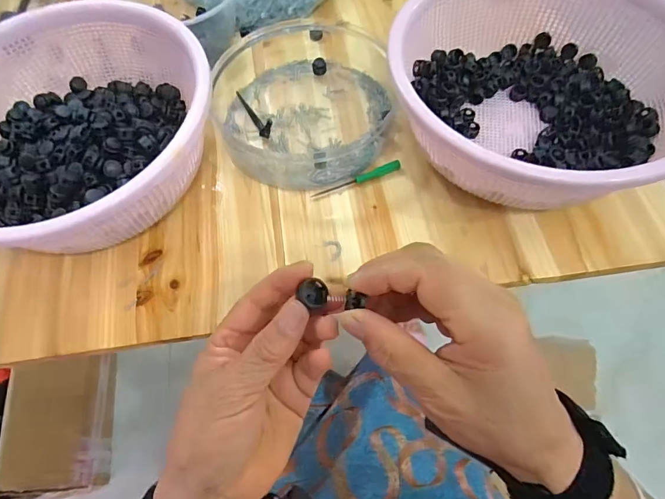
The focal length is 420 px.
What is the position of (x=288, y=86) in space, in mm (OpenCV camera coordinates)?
(-54, -196, 510)

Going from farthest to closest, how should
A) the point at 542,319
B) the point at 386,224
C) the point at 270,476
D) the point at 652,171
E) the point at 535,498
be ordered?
the point at 542,319 → the point at 386,224 → the point at 652,171 → the point at 270,476 → the point at 535,498

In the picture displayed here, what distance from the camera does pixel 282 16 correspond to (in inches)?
21.85

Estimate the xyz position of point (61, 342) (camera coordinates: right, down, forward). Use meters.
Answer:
(-0.244, 0.083, 0.375)

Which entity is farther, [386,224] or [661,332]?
[661,332]

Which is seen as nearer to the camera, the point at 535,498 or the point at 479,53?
the point at 535,498

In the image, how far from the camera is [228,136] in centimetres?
47.6

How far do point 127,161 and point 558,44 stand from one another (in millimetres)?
481

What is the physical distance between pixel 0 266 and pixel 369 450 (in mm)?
450

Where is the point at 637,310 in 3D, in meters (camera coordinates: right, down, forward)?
(0.854, 0.172, 1.211)

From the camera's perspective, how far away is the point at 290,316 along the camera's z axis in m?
0.228

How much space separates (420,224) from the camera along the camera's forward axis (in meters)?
0.419

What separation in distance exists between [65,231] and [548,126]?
1.529 feet

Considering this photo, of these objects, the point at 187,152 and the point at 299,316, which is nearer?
the point at 299,316

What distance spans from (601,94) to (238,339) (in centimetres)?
45.3

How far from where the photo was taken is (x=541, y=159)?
16.53 inches

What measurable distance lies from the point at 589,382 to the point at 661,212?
83.0 cm

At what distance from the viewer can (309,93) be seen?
0.503m

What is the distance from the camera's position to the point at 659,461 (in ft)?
3.603

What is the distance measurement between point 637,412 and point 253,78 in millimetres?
1298

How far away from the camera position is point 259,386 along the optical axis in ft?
0.735

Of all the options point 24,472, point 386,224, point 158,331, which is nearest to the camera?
point 158,331

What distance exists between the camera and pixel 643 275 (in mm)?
1193
